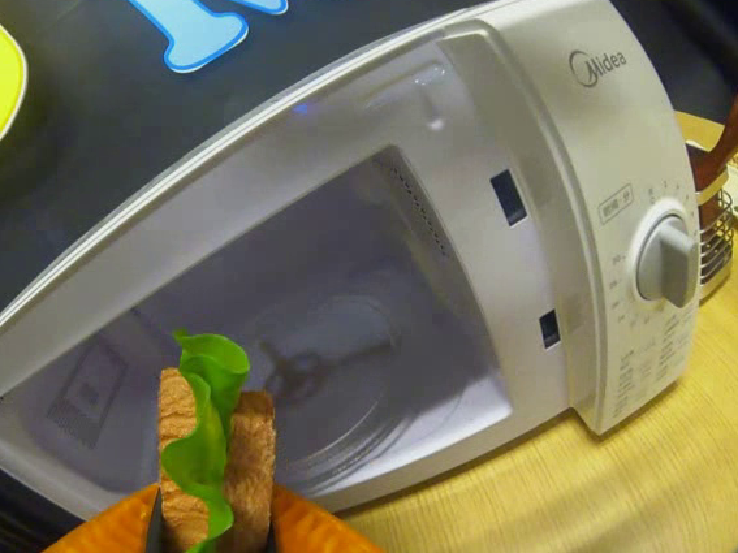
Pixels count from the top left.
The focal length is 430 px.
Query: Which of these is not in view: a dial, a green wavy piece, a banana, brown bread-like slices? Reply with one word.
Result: Banana
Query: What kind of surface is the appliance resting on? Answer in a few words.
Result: A light wood-grain tabletop.
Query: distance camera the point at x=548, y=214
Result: About 153 millimetres
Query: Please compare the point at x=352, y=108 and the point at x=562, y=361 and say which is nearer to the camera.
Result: The point at x=352, y=108
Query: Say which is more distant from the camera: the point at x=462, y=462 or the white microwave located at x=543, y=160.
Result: The point at x=462, y=462
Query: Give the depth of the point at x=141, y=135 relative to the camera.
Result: About 397 millimetres
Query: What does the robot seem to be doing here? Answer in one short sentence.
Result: It seems to be putting a toy sandwich into the open microwave.
